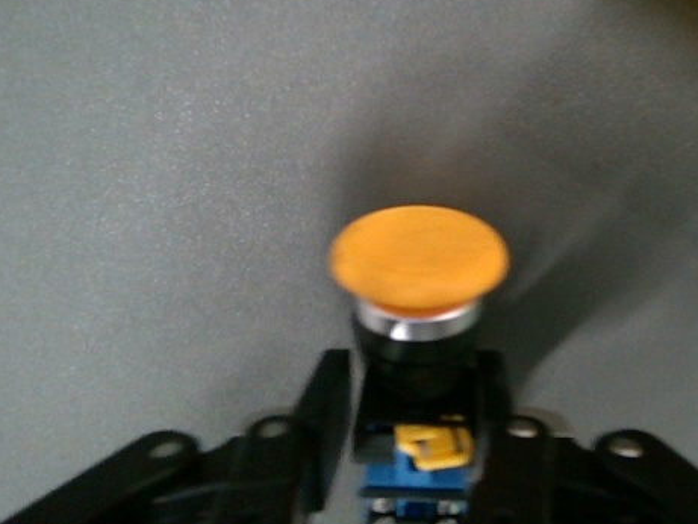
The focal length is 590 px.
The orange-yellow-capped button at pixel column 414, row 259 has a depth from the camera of 126 mm.
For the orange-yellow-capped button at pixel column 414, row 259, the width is 39 mm.
